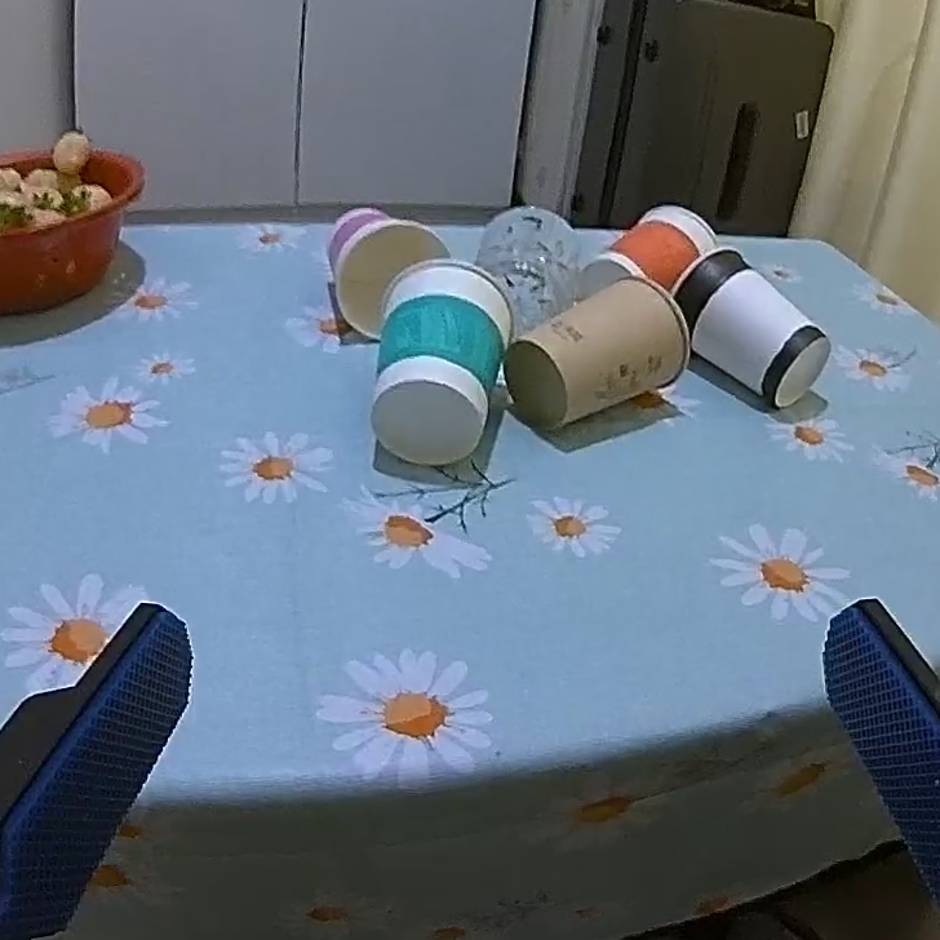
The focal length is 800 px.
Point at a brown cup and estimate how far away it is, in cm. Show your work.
Location: (601, 354)
Edge pixels: (576, 303), (615, 404)
Apparent size = √((615 − 576)² + (404 − 303)²) = 108 px
True size ≈ 5.9 cm
Distance from the camera = focal length × true size / apparent size = 800 × 5.9 / 108 = 43.7 cm
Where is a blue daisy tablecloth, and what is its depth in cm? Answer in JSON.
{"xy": [278, 561], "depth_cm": 32.3}
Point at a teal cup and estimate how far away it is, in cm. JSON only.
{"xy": [439, 360], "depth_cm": 37.2}
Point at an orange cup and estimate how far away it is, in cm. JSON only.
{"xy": [659, 251], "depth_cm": 53.3}
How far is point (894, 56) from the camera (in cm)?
119.2
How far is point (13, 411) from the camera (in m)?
0.378
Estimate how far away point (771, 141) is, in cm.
137.8
